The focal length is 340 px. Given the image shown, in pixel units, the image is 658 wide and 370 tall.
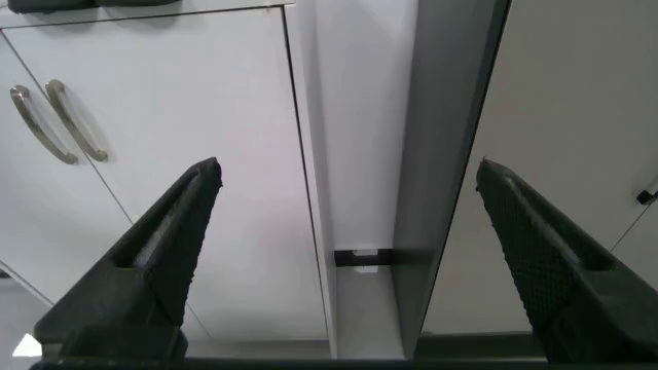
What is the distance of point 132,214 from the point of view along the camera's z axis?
547mm

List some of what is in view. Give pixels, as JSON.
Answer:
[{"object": "handles", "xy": [69, 120]}]

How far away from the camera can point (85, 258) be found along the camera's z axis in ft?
2.124

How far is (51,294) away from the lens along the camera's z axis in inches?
29.13
